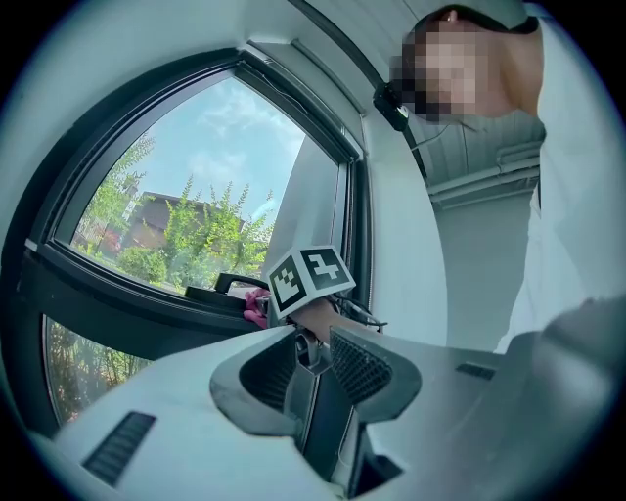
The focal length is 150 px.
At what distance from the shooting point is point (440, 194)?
1.37 metres

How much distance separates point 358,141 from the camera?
609 millimetres

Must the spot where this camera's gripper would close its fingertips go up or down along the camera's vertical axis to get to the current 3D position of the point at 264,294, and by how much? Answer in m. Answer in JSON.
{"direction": "down", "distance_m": 0.029}

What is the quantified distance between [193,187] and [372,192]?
63.7cm

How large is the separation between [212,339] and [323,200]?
59.2 centimetres

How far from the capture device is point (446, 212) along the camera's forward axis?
151.6cm

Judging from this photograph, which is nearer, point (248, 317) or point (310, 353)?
point (310, 353)

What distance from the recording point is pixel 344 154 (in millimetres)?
625

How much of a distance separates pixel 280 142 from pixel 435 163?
1.76 metres

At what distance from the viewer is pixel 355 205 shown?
0.56 metres

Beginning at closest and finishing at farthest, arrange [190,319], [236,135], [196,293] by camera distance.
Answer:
[190,319] < [196,293] < [236,135]

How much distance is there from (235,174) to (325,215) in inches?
14.68

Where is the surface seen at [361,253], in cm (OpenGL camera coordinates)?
(17.1, -0.3, -49.3)

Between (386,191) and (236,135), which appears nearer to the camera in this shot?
(236,135)

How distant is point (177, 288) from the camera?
0.715 ft

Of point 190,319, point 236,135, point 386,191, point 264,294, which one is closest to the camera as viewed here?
point 190,319

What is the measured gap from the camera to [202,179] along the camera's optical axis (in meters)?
0.28

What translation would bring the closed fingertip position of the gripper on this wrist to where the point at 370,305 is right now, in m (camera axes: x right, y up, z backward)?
(0.175, -0.111, -0.318)

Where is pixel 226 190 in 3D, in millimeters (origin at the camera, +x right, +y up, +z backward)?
(-215, 159, -328)

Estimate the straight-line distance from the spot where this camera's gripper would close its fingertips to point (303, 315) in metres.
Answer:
0.06

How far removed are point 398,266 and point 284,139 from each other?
609 mm

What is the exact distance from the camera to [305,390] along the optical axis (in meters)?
0.40

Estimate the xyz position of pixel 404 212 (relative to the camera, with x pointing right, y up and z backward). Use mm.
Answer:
(325, 141, -459)

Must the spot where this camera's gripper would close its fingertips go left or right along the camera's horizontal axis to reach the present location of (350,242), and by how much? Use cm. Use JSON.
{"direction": "right", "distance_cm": 12.7}

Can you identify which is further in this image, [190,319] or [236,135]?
[236,135]

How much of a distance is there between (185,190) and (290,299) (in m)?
0.33

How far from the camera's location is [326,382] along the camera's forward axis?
15.63 inches
